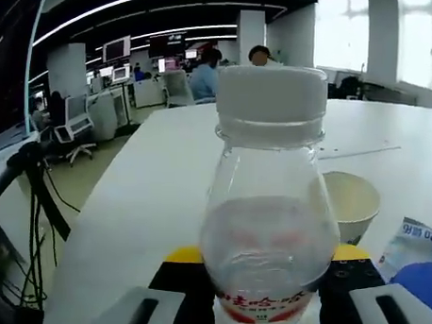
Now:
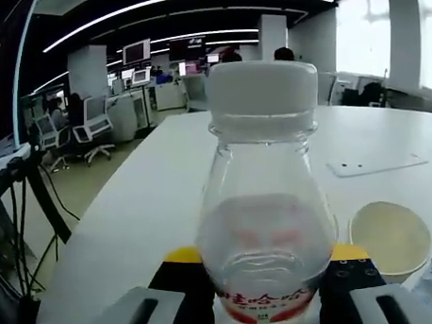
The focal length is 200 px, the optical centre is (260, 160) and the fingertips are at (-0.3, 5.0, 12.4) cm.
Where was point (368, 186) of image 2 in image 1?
[344, 167]
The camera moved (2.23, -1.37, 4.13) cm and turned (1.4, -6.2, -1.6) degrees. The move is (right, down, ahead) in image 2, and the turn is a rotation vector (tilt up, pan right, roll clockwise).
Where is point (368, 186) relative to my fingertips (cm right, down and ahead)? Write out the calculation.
Match in image 1: (344, 167)
Lens distortion: too large to triangulate
Depth ≈ 29.8 cm
Right of the camera ≈ 18.1 cm
Down from the camera ≈ 4.4 cm
From the fingertips = (right, down, depth) - fingertips = (18.1, 4.4, 29.8) - (-0.3, 5.0, 12.4) = (18.4, -0.6, 17.4) cm
Between the fingers? no
